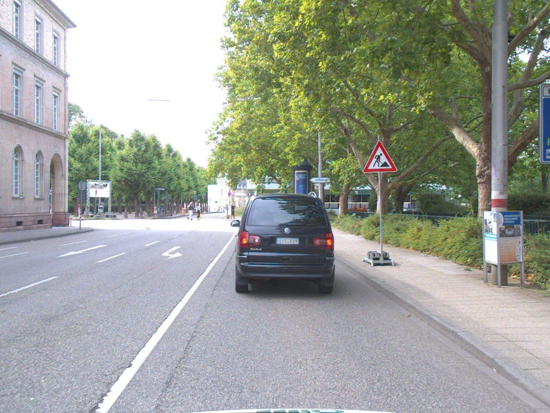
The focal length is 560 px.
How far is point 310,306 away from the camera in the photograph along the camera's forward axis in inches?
336

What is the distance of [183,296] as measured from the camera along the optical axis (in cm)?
928

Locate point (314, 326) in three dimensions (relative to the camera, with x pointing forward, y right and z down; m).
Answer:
(7.12, 0.50, 1.46)

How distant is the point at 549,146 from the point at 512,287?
11.4 ft

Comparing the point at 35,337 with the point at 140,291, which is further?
the point at 140,291

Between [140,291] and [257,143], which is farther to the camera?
[257,143]

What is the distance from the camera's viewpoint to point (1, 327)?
6.72m

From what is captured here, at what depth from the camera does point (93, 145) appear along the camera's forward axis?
2760 inches

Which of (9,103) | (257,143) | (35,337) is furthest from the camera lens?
(257,143)

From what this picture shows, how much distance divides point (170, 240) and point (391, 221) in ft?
30.9

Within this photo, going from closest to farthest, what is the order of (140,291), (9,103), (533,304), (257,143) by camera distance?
(533,304) → (140,291) → (9,103) → (257,143)

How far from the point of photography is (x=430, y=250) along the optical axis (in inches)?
639

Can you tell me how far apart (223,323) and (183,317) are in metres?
0.62

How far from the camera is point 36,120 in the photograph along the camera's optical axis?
34.0 metres

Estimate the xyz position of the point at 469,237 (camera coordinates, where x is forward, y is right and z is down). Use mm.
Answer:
(13253, 4634, 706)

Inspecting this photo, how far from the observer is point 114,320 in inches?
282

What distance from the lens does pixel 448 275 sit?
11336 millimetres

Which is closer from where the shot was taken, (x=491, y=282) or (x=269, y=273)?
(x=269, y=273)

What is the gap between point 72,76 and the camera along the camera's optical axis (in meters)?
39.4

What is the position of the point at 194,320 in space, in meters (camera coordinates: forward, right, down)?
(7.35, -1.07, 1.44)

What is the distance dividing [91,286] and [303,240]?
412cm

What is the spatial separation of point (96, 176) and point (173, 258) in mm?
52069

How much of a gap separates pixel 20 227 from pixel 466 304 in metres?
28.4
